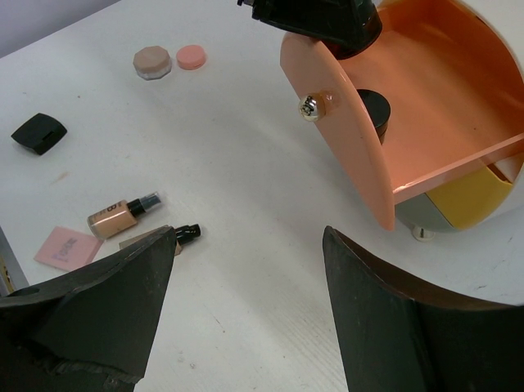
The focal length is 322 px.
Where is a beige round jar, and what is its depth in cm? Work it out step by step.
Location: (153, 62)
Edge pixels: (136, 71), (169, 54)
Span in the image = sqrt((169 - 136)^2 + (71 - 54)^2) = 37 px
Actual span ≈ 6.8 cm
Depth = focal length * actual span / span in the image = 322 * 6.8 / 37 = 59.2 cm
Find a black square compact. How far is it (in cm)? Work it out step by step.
Location: (39, 132)
Edge pixels: (25, 147), (55, 119)
Span in the image = sqrt((55 - 25)^2 + (147 - 119)^2) = 41 px
Actual span ≈ 6.6 cm
Depth = focal length * actual span / span in the image = 322 * 6.6 / 41 = 51.8 cm
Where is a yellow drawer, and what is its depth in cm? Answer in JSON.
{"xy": [471, 196], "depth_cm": 27.2}
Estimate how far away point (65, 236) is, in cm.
43.3
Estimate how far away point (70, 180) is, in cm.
49.6
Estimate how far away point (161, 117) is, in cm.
55.1
